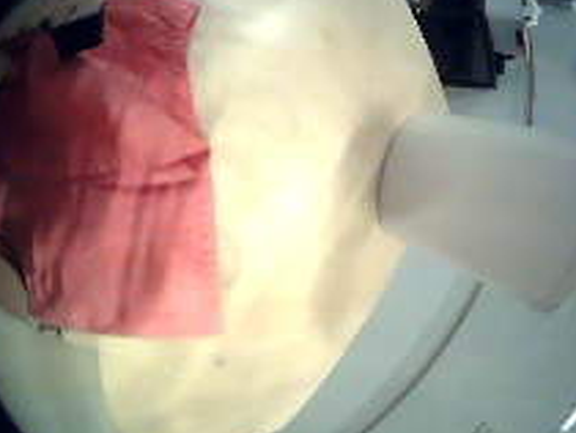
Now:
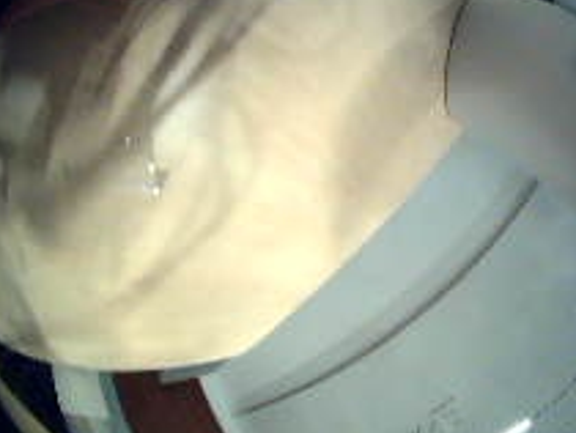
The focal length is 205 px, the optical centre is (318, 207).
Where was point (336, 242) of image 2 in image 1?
[331, 340]
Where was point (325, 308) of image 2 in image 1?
[350, 371]
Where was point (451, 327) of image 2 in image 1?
[468, 360]
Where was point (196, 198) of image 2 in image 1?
[236, 359]
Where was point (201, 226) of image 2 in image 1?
[241, 368]
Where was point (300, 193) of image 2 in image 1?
[294, 333]
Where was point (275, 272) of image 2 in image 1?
[292, 372]
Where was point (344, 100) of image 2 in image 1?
[304, 287]
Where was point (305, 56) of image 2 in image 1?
[274, 286]
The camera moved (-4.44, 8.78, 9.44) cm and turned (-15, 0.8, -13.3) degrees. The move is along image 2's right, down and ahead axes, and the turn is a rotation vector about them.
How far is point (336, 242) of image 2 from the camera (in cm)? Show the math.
Same point in image 1: (331, 340)
Lens distortion: too large to triangulate
Depth ~ 24.0 cm
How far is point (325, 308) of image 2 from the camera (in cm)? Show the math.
Same point in image 1: (350, 371)
Lens distortion: too large to triangulate
Depth ~ 77.4 cm
